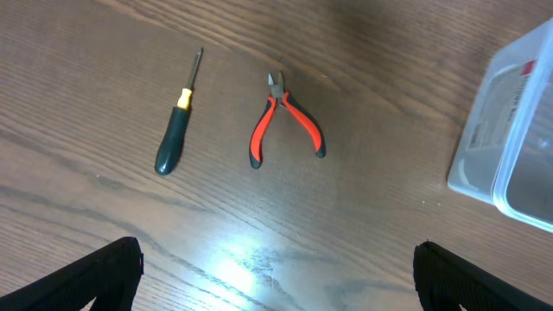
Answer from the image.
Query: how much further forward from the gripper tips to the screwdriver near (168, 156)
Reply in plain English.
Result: 8.0in from the fingertips.
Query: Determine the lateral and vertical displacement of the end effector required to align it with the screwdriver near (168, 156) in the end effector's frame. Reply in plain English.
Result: It's 4.7in to the left and 2.5in down.
